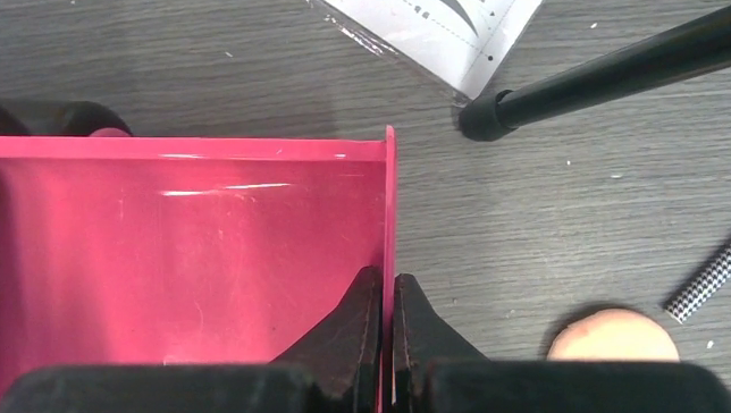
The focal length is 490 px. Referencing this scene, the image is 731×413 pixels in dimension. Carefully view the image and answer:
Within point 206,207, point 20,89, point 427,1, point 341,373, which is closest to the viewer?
point 341,373

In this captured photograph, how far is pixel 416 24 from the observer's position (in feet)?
0.675

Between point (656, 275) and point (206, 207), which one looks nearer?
point (206, 207)

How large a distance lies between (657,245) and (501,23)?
119 mm

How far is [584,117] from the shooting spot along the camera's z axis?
0.677ft

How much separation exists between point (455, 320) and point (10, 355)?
169 millimetres

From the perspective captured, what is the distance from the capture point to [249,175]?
0.512 feet

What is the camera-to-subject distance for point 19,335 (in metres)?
0.170

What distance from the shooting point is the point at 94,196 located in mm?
161

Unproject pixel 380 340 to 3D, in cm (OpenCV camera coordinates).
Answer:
(0.3, 2.8, 10.0)

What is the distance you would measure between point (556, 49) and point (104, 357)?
20.9cm

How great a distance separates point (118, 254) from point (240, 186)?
0.047m

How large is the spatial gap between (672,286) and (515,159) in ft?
0.304

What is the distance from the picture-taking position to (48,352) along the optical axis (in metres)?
0.171

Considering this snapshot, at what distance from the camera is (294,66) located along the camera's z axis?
0.214 m

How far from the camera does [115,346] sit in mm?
169

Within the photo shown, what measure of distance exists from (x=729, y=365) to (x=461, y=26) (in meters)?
0.197

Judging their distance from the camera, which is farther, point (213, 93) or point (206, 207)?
point (213, 93)

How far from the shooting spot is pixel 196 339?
167 millimetres

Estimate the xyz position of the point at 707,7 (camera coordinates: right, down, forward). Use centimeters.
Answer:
(14.3, -8.3, 19.7)

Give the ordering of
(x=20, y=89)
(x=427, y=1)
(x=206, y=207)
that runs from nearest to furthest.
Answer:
(x=206, y=207)
(x=427, y=1)
(x=20, y=89)

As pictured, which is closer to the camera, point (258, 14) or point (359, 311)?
point (359, 311)

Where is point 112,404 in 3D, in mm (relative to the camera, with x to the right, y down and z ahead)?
(-17, 13, 33)
